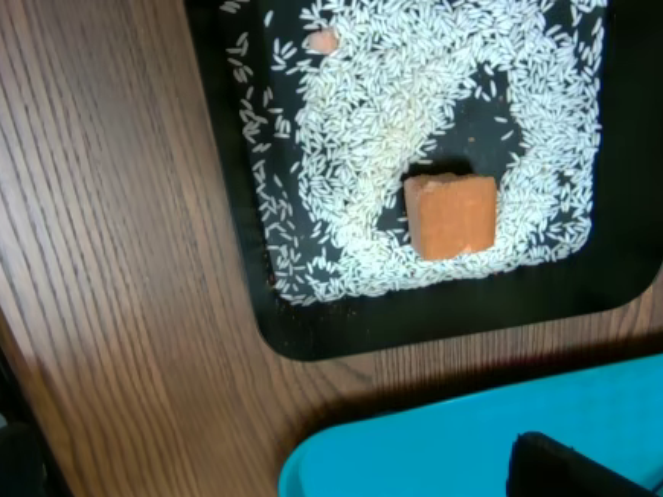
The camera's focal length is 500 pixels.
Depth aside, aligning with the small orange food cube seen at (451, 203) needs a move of 3.1 inches to the right and 0.1 inches up.
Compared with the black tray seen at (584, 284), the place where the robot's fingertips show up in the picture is lower.
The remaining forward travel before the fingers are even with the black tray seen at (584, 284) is 6.4 inches.
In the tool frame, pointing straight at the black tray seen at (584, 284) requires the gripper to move down.
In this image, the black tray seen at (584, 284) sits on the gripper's right.
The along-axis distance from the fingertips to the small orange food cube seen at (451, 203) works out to 5.7 inches.
